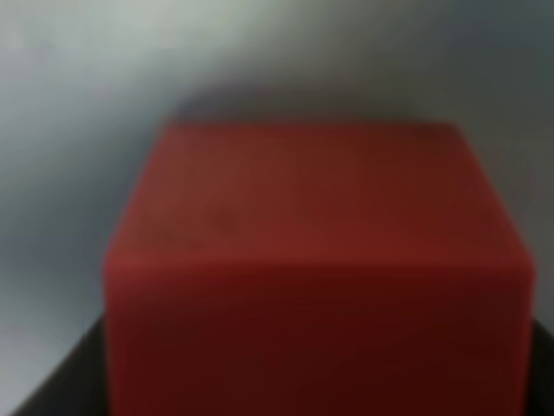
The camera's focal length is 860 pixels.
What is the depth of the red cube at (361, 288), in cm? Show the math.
Actual span ≈ 4.4 cm
Edge pixels: (105, 288), (532, 288)
Apparent span = 532 − 105 = 427 px
Depth = focal length × actual span / apparent span = 860 × 4.4 / 427 = 8.9 cm
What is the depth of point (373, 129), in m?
0.119
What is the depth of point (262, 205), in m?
0.099
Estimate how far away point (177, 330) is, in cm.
9.2
